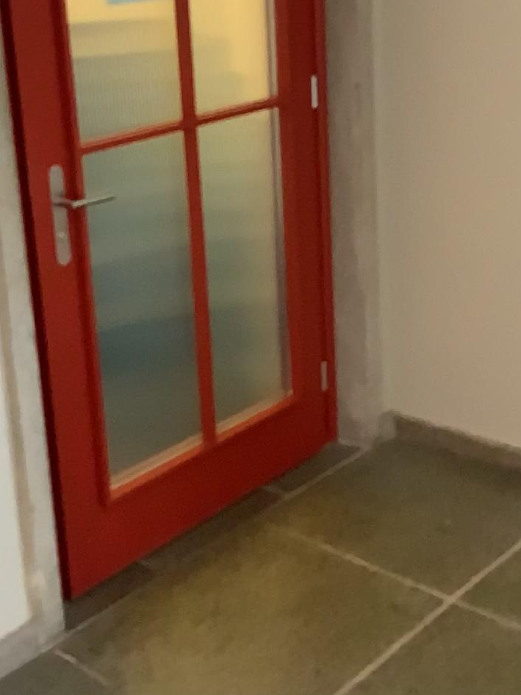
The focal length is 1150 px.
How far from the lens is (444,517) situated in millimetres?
3186

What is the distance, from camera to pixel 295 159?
10.6ft

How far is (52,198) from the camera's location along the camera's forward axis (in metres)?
2.55

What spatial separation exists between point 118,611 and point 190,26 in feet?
5.32

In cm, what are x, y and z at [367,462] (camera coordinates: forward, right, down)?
(354, 32, 34)

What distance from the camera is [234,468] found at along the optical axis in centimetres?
327

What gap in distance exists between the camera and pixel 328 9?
3250 mm

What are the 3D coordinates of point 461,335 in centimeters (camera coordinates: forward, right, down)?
(344, 59, -4)

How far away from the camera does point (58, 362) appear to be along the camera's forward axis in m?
2.69

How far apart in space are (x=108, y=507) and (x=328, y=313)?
940mm

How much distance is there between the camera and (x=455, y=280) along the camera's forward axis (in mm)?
3395

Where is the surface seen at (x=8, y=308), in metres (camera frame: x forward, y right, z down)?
(2.46, -0.54, -0.08)

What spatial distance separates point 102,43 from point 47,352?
73cm

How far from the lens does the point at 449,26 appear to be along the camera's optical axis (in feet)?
10.3

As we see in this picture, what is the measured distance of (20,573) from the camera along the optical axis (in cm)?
265
